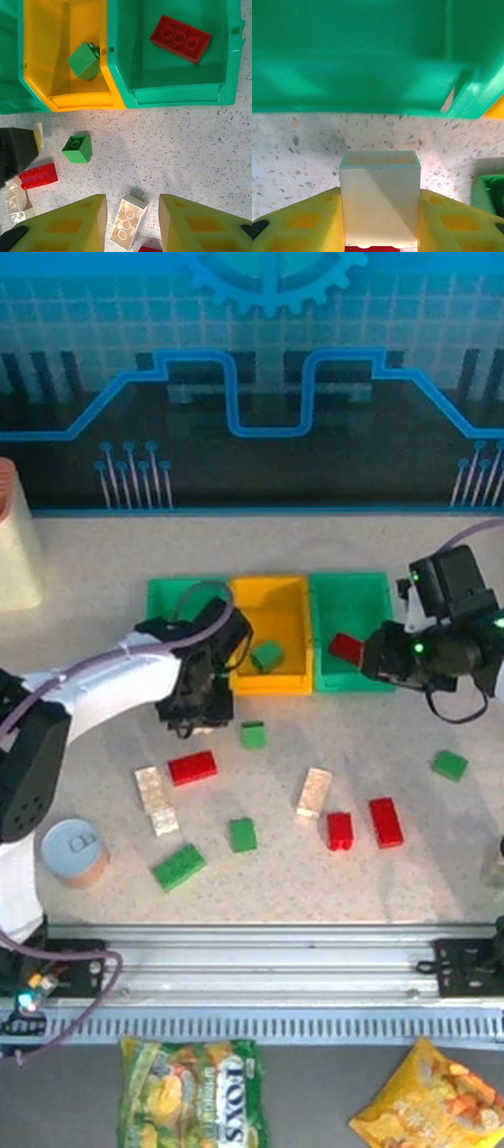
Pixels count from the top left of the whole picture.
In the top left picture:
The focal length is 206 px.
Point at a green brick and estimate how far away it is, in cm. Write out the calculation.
Location: (85, 60)
Edge pixels: (76, 50), (98, 73)
Size in the image = sqrt((98 - 76)**2 + (73 - 50)**2) = 32 px
Actual size ~ 4.2 cm
Distance = focal length * actual size / size in the image = 206 * 4.2 / 32 = 27.0 cm
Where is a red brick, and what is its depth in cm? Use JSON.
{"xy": [181, 37], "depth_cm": 23.9}
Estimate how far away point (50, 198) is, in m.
0.348
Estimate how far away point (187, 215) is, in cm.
7.0
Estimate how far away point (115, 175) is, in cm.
29.8
